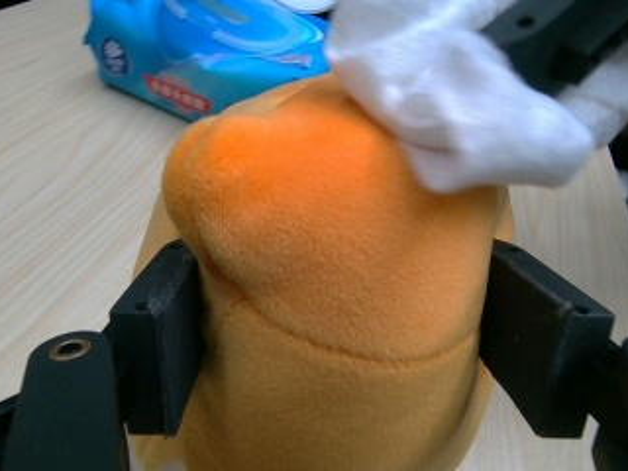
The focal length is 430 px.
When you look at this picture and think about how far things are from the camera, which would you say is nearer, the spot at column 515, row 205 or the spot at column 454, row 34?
the spot at column 454, row 34
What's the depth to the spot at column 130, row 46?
29.4 centimetres
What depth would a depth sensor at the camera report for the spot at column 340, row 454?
7.7 centimetres
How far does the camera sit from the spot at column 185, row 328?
7.5 centimetres
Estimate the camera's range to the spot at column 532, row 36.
7.2 centimetres
